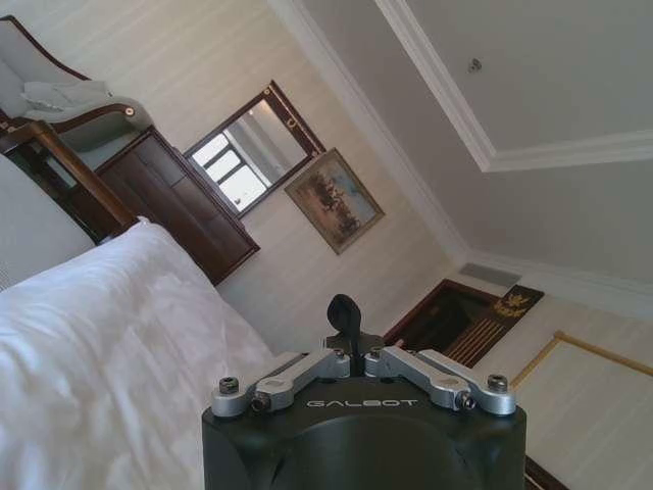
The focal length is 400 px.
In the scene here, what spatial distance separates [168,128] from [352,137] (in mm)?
1583

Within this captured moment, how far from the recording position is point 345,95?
3616 millimetres

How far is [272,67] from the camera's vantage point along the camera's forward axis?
11.215 ft

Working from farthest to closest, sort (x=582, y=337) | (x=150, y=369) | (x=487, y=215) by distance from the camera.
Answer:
(x=487, y=215) > (x=582, y=337) > (x=150, y=369)

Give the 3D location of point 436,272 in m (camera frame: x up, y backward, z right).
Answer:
(-0.221, -4.149, 1.105)

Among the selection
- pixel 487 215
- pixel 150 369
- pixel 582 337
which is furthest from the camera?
pixel 487 215

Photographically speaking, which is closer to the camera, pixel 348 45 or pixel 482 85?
pixel 482 85

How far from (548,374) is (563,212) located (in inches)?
41.33

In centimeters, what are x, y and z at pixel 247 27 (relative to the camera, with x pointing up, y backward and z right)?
(185.6, -331.5, -67.7)

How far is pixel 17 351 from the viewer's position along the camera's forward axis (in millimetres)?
370

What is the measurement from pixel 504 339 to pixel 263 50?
9.890 feet

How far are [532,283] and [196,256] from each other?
2654 millimetres

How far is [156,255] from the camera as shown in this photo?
1129mm

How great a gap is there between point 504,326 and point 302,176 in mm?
2077

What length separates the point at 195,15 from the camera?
318.8 cm

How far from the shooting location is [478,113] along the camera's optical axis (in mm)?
2808

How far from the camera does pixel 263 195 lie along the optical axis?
349.9cm

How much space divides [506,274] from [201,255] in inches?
101.89

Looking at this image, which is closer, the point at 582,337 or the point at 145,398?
the point at 145,398

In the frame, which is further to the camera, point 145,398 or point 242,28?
point 242,28

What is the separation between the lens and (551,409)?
2.304 m

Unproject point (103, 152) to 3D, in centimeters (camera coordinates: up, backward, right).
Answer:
(74.5, -303.2, -171.2)

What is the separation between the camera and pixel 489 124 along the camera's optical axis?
2794 millimetres
